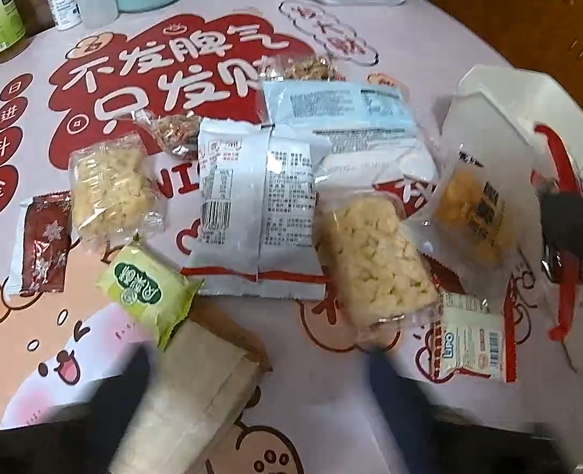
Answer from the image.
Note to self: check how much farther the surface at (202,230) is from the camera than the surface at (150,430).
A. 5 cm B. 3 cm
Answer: A
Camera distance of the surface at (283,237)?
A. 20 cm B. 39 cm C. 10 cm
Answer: A
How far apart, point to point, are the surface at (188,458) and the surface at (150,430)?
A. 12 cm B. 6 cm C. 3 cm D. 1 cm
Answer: C
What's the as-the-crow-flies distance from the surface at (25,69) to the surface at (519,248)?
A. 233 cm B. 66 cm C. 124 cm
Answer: B
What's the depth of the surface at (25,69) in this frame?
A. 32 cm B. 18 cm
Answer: A
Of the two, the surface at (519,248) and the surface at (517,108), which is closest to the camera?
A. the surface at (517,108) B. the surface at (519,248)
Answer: B
